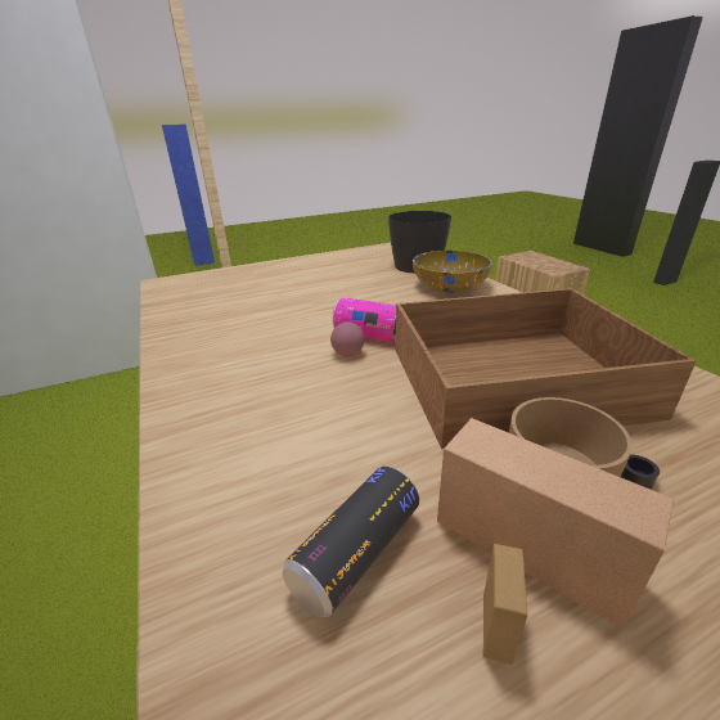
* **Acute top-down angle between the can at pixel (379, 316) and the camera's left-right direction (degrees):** 24
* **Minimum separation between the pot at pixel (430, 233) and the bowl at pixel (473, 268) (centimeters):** 1.5
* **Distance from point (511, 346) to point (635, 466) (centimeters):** 28.6
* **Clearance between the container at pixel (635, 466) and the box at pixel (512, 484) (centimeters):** 10.7
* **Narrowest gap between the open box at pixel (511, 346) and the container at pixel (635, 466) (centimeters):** 6.4
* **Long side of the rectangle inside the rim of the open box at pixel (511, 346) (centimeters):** 29.2
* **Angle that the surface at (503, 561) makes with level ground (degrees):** 0
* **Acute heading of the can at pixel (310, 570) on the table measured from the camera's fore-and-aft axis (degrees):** 39
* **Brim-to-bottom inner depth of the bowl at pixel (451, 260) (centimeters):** 5.6
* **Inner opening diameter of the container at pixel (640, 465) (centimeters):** 2.4
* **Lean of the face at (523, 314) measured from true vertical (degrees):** 0
